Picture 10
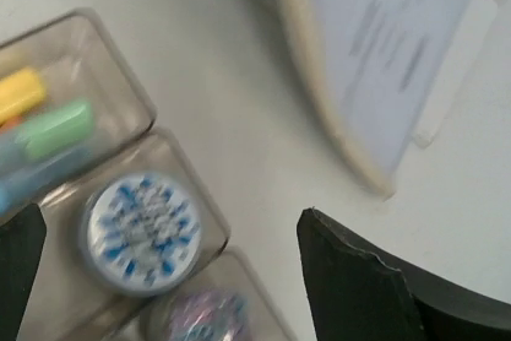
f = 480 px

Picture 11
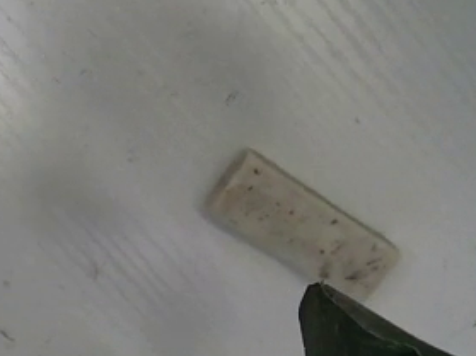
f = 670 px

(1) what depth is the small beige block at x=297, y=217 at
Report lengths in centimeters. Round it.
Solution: Approximately 19 cm
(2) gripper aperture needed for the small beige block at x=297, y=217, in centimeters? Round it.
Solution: Approximately 2 cm
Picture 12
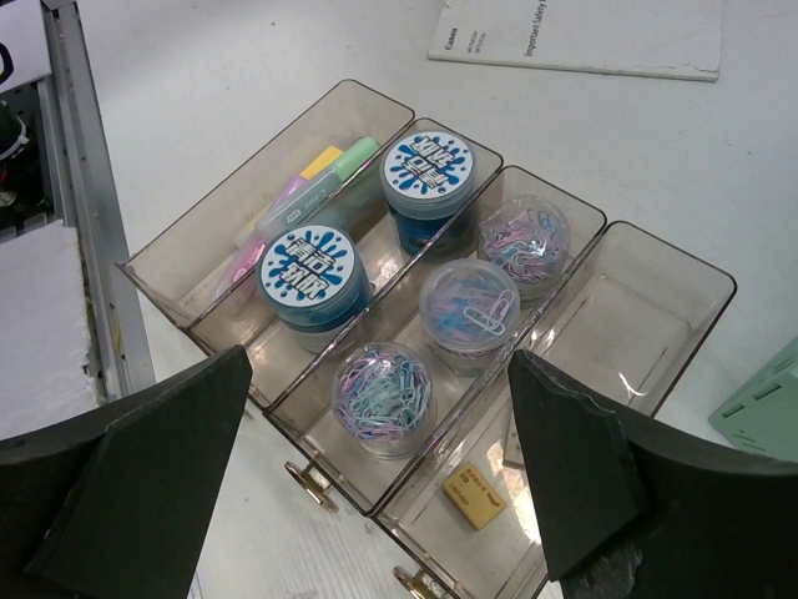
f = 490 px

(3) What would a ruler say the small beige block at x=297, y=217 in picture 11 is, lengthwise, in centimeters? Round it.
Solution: Approximately 6 cm
